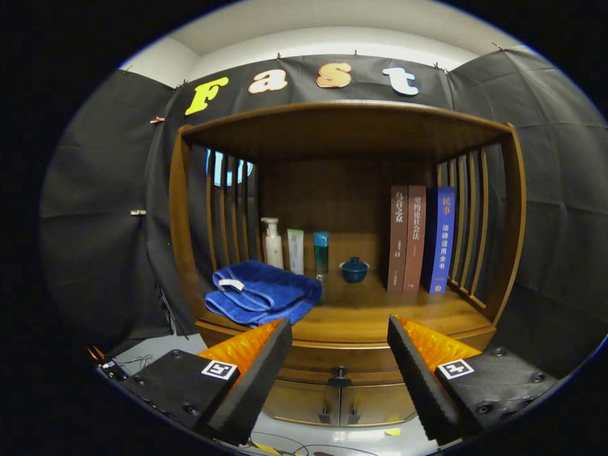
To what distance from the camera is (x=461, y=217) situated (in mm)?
367

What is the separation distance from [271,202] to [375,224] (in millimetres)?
324

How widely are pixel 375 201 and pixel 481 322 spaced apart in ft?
1.461

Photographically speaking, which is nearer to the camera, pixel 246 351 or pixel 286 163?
pixel 246 351

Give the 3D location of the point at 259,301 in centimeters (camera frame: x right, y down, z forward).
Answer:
(-8.1, 14.4, 33.3)

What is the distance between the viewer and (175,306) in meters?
1.117

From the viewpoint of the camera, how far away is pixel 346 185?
1.868ft

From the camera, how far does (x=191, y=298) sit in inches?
12.48

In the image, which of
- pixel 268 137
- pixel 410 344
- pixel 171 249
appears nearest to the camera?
pixel 410 344

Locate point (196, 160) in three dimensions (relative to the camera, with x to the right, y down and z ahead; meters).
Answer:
(-0.620, -0.428, 0.990)

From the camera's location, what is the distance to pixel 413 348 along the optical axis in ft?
0.266

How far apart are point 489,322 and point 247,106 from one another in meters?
1.354

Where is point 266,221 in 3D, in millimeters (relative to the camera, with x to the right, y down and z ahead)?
(-98, -20, 538)

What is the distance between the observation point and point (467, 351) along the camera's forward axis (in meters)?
0.060

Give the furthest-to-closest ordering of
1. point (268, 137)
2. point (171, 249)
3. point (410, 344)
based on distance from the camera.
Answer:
point (171, 249), point (268, 137), point (410, 344)

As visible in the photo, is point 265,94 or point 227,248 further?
point 265,94

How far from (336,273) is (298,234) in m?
0.169

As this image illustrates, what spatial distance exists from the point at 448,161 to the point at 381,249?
1.125 ft

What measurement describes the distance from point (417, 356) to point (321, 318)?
290mm

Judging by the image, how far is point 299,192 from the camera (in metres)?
0.610

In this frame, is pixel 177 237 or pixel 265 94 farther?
pixel 265 94

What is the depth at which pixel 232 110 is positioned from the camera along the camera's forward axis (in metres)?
0.934

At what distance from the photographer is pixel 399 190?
38.2 cm
